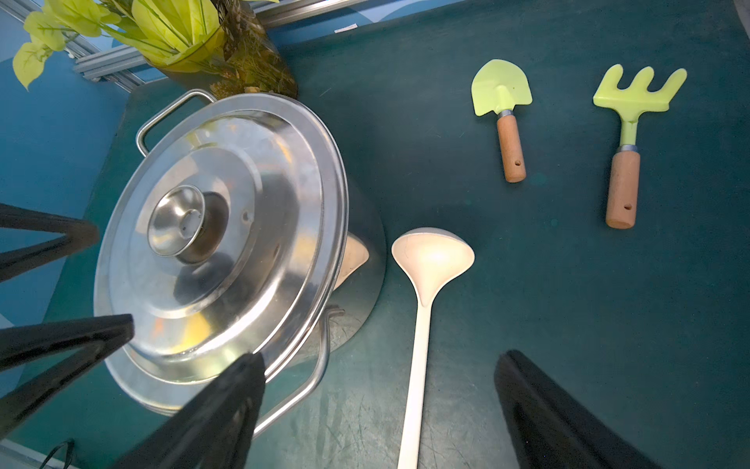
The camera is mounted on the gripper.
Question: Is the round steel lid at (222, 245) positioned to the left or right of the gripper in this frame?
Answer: left

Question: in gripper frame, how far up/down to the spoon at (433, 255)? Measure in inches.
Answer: down 3.1

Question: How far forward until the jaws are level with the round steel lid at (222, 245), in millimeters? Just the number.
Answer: 102

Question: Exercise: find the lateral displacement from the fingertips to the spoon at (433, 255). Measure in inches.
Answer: right 2.6

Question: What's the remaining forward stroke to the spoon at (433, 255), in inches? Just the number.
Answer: 7.7

